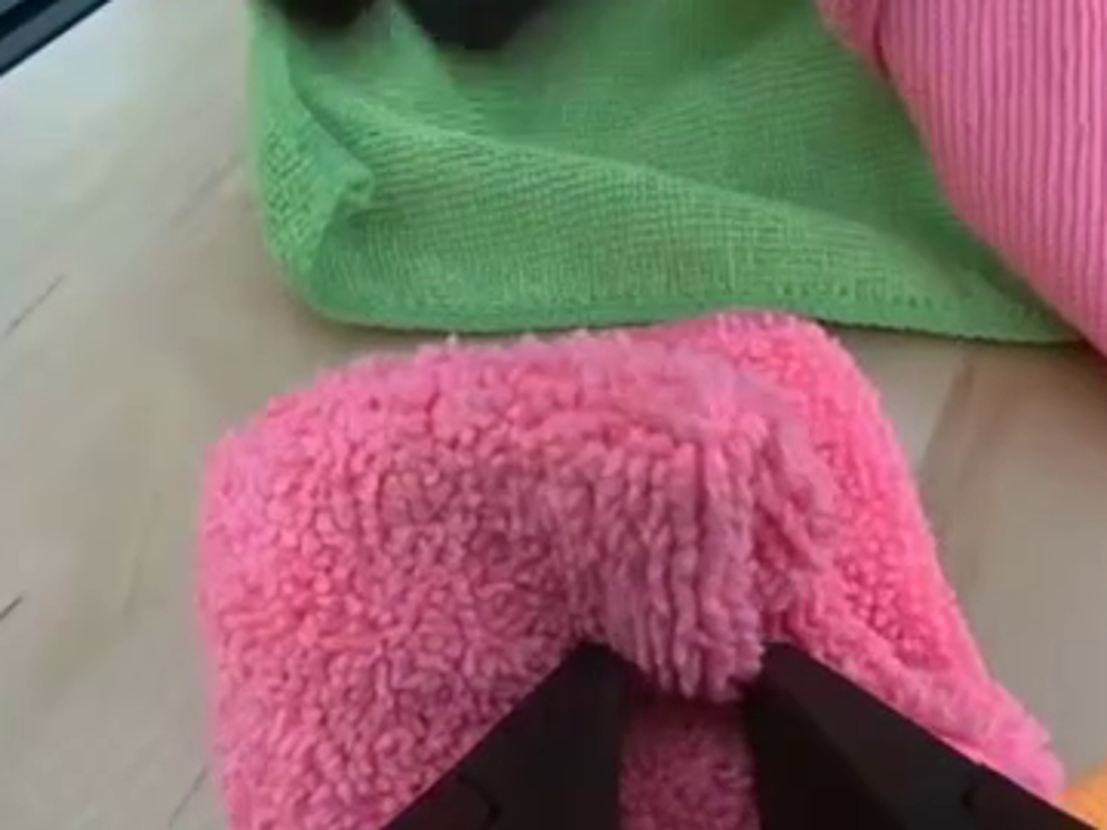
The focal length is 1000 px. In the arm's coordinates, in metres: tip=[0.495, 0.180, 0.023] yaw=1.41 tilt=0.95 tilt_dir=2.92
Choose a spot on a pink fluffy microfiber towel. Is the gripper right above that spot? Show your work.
Pink fluffy microfiber towel: at (555, 536)
Where the gripper would land: (700, 678)
Error right in the picture ~ -0.017 m
Error up in the picture ~ 0.009 m
Picture right, in the arm's axes = (cos(yaw), sin(yaw)) = (cos(1.41), sin(1.41)) = (0.160, 0.987)
Picture up, in the arm's axes = (-sin(yaw), cos(yaw)) = (-0.987, 0.160)
Move = error right * picture right + error up * picture up = -0.017 * (0.160, 0.987) + 0.009 * (-0.987, 0.160) = (-0.012, -0.015) m
New position = tip + move = (0.495, 0.180) + (-0.012, -0.015) = (0.483, 0.165) m
Length of the move = sqrt((-0.012)**2 + (-0.015)**2) = 0.019 m
Lined up (within 0.02 m)? 0.019 < 0.02, so yes
